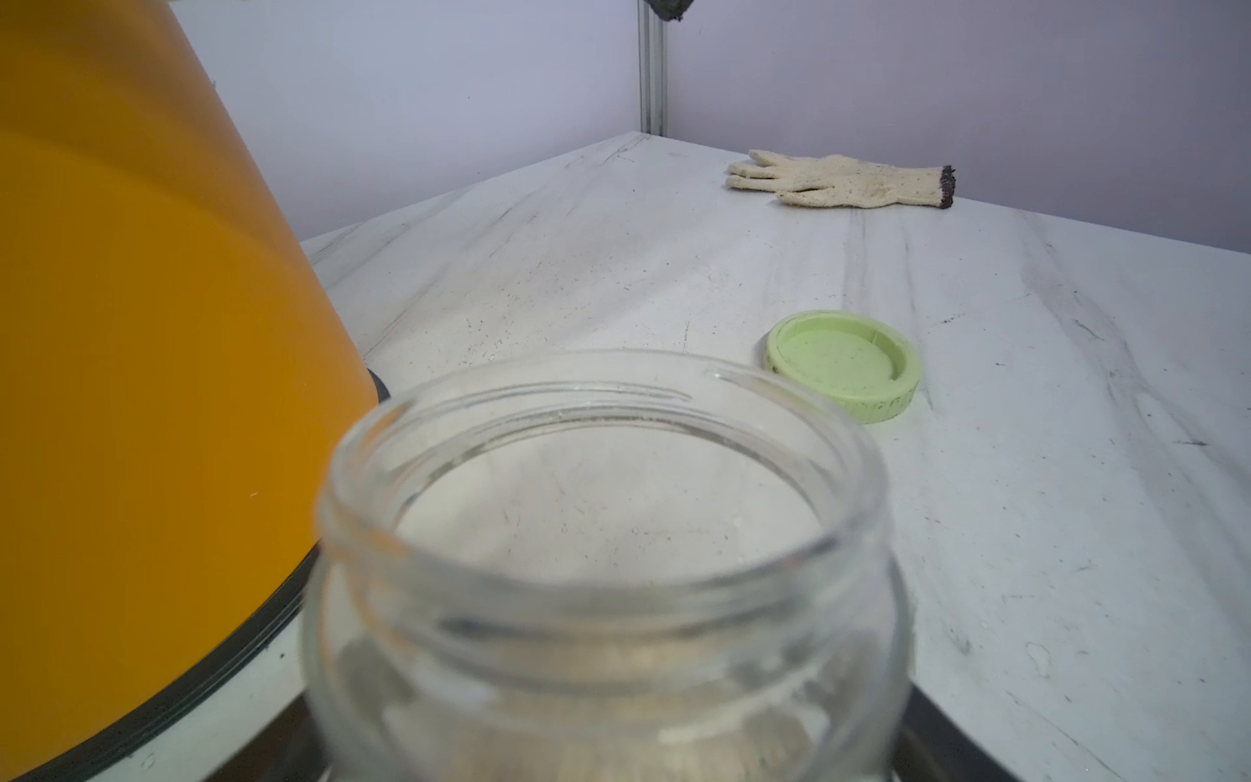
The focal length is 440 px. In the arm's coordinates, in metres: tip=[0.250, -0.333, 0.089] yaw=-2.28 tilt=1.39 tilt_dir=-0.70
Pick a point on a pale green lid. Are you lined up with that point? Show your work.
Pale green lid: pixel (836, 351)
Going straight down, the gripper lands at: (633, 746)
Offset right in the picture ≈ 0.127 m
Offset up in the picture ≈ 0.172 m
Picture right, in the arm's axes = (cos(yaw), sin(yaw)) = (cos(-2.28), sin(-2.28)) = (-0.651, -0.759)
Picture up, in the arm's axes = (-sin(yaw), cos(yaw)) = (0.759, -0.651)
Move = offset right × picture right + offset up × picture up = 0.127 × (-0.651, -0.759) + 0.172 × (0.759, -0.651) = (0.048, -0.208) m
Target = tip + move = (0.250, -0.333) + (0.048, -0.208) = (0.298, -0.541) m
Distance to move = √(0.048² + (-0.208)²) = 0.213 m
Lined up (within 0.02 m)? 0.213 ≥ 0.02, so no
